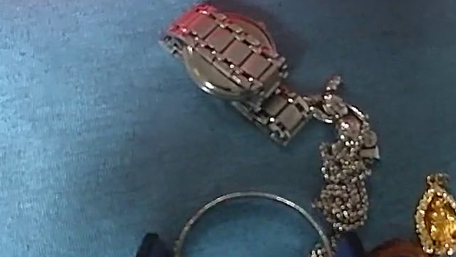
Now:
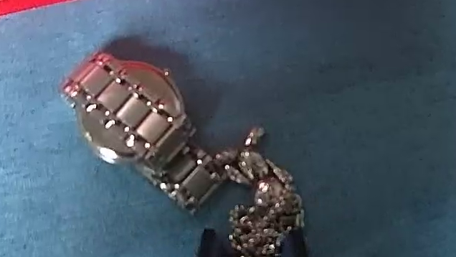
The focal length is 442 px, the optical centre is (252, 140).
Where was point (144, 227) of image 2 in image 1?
[242, 157]
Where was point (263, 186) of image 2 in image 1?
[344, 124]
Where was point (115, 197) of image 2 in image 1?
[213, 131]
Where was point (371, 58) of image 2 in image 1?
[422, 28]
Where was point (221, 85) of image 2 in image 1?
[303, 41]
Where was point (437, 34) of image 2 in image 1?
out of view
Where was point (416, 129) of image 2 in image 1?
out of view
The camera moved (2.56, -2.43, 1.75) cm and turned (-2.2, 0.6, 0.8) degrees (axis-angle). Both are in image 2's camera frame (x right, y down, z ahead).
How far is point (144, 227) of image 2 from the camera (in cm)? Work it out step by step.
Match in image 1: (242, 157)
Lens distortion: small
Corrected for the turn = (242, 157) rotated by (2.2, -0.6, -0.8) degrees = (237, 140)
Parallax in x = 237 - 144 = 93 px
Pixels from centre = 237 - 252 = -15 px
Depth = (focal length × move right - pixels from centre × move ahead) / parallax = (442 × 2.56 - (-15) × 1.75) / 93 = (1131.52 - (-26.25)) / 93 = 1157.77 / 93 = 12.4 cm
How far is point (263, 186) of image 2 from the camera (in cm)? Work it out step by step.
Match in image 1: (344, 124)
Lens distortion: small
Corrected for the turn = (344, 124) rotated by (2.2, -0.6, -0.8) degrees = (339, 106)
Parallax in y = 106 - 186 = -80 px
Pixels from centre = 106 - 140 = -34 px
Depth = (focal length × move down - pixels from centre × move ahead) / parallax = (442 × (-2.43) - (-34) × 1.75) / (-80) = (-1074.06 - (-59.5)) / (-80) = -1014.56 / (-80) = 12.7 cm
